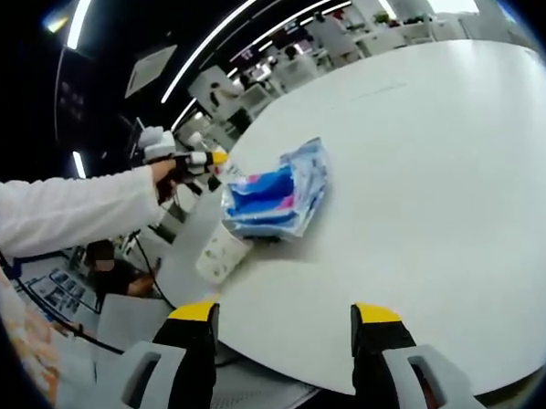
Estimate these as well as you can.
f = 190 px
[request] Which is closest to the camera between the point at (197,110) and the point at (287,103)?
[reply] the point at (287,103)
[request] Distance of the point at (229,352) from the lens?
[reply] 7.5 inches
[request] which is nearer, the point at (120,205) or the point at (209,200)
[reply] the point at (120,205)
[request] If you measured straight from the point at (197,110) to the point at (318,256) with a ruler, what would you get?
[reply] 202.7 inches
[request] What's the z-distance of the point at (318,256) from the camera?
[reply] 8.3 inches
